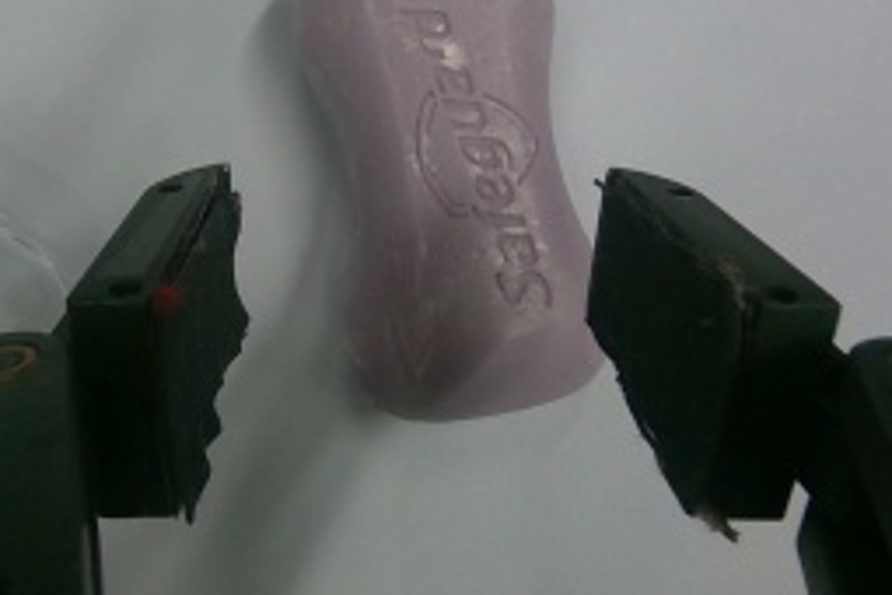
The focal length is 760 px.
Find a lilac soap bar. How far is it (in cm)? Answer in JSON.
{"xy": [425, 1], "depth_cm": 13.7}
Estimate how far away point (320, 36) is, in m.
0.141
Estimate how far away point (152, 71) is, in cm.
16.1
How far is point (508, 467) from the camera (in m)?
0.159
